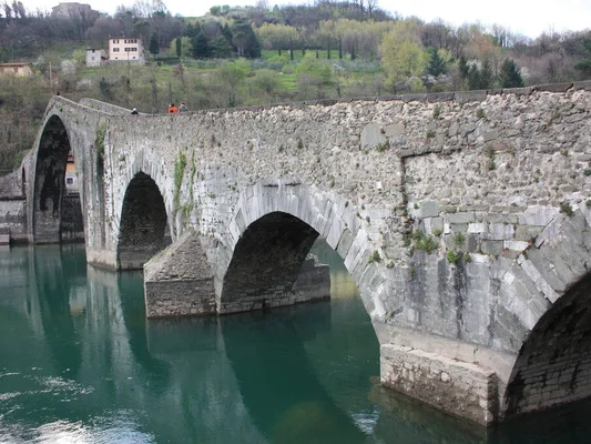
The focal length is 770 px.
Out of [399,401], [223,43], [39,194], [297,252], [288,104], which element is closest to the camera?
[399,401]

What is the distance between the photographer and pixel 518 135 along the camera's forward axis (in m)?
7.12

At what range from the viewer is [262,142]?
1156 centimetres

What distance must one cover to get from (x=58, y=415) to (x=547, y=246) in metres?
6.32

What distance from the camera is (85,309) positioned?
681 inches

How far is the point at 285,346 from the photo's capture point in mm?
12749

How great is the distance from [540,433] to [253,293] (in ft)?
24.2

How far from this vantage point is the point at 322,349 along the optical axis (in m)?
12.5

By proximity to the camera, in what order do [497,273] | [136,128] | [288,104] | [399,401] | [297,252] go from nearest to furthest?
[497,273] < [399,401] < [288,104] < [297,252] < [136,128]

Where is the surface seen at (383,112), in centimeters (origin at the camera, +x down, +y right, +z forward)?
(-124, 99, 870)

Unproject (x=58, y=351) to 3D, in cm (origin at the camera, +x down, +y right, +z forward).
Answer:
(223, -409, 1315)

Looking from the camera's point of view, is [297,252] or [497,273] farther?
[297,252]

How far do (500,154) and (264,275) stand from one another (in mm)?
7628

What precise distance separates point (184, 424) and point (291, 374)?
7.51ft

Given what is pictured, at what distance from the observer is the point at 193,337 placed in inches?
526

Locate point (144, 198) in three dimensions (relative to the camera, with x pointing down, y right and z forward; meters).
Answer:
(-0.64, -4.04, 20.47)

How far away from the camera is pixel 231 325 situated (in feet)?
45.4

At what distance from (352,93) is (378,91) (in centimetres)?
407

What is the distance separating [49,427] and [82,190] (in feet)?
52.5

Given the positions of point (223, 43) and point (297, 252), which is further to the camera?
point (223, 43)

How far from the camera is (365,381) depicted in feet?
34.1

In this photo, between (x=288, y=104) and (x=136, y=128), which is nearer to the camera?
(x=288, y=104)

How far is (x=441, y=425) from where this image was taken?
8.17 metres
